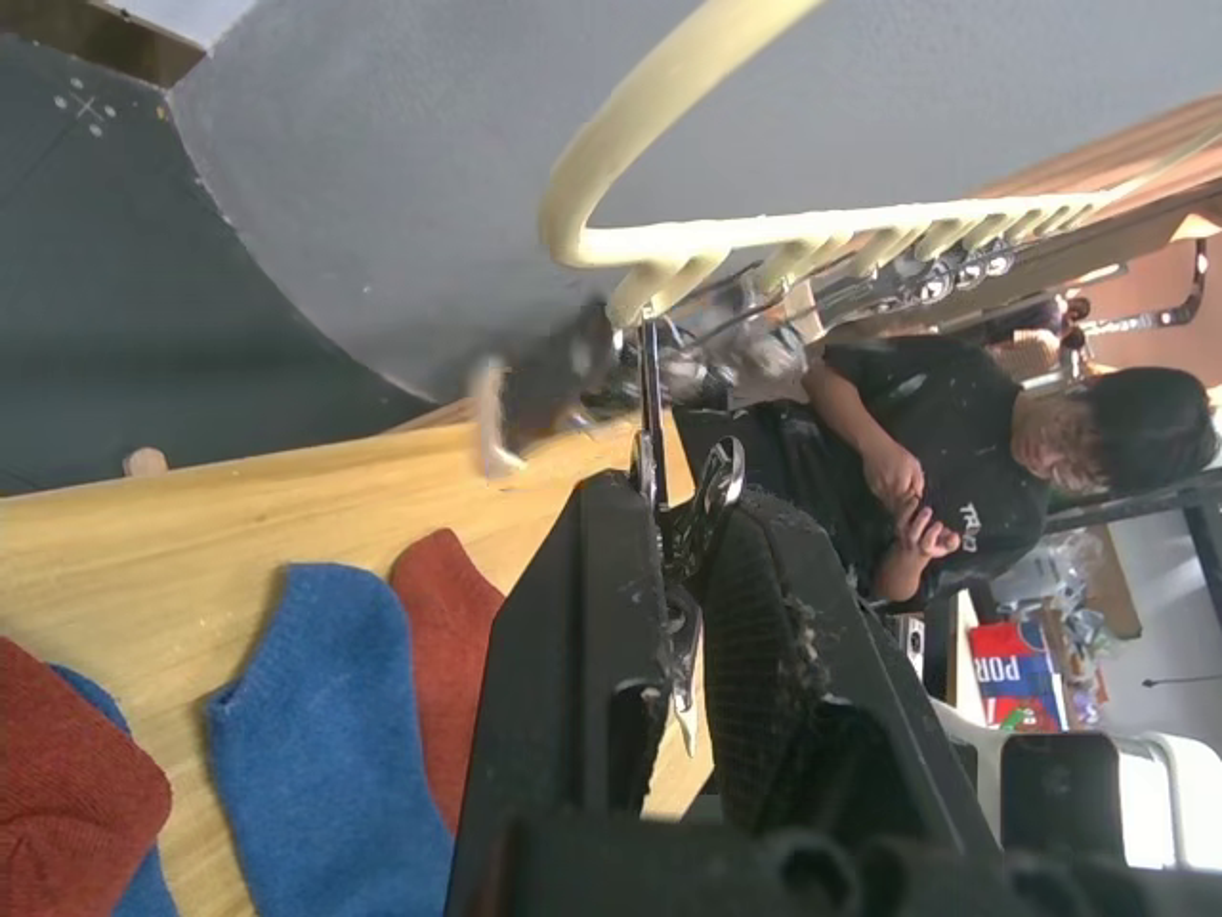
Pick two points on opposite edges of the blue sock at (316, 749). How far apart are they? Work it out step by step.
Real size ≈ 8.0 cm
Endpoints: (215, 771), (417, 729)
Size in pixels = sqrt((417 - 215)^2 + (771 - 729)^2) = 206 px
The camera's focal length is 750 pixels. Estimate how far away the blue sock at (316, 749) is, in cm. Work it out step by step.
Distance from the camera = focal length * real size / size in pixels = 750 * 8.0 / 206 = 29.1 cm
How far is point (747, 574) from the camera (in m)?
0.080
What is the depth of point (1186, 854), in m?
0.164
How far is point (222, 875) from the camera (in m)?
0.244
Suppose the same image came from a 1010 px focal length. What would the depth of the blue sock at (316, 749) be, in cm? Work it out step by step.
Distance from the camera = focal length * real size / size in pixels = 1010 * 8.0 / 206 = 39.2 cm
